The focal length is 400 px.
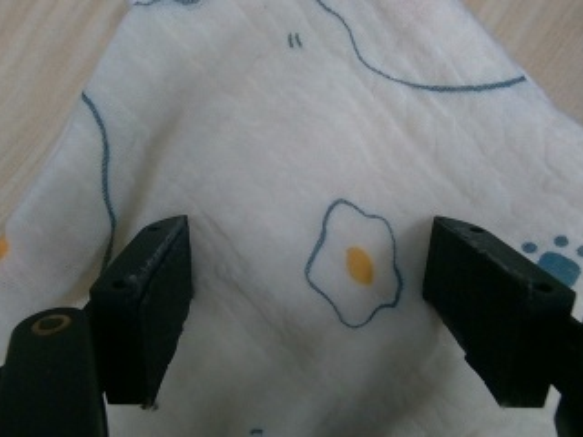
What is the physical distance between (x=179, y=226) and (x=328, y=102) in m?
0.058

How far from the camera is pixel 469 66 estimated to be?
0.391 feet

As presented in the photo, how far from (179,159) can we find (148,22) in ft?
0.140

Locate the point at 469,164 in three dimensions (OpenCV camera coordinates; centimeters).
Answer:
(5.1, -1.6, 11.7)

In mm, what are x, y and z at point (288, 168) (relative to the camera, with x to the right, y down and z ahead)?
(-1, -14, 114)

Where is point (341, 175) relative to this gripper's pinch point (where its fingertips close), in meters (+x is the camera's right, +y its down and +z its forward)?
(0.009, -0.020, 0.001)

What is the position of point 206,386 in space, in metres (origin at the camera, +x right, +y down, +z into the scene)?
(-0.024, 0.047, 0.109)

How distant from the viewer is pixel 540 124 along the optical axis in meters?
0.119

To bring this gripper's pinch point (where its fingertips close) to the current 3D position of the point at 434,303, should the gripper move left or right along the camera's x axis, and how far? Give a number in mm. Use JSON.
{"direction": "right", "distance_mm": 29}

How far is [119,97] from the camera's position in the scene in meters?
0.114

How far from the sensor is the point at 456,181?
4.57 inches

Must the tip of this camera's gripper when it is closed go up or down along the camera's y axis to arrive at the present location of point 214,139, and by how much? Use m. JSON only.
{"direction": "up", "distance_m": 0.030}

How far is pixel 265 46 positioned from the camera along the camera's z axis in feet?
0.383

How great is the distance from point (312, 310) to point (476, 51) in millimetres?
91

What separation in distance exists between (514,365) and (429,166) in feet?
0.202

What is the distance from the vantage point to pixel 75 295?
0.312 feet

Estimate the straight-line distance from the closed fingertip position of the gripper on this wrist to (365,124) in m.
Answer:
0.039

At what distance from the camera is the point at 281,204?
113mm

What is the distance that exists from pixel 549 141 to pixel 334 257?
72 millimetres

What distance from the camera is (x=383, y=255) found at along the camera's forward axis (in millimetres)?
114

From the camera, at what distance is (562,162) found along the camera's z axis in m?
0.118
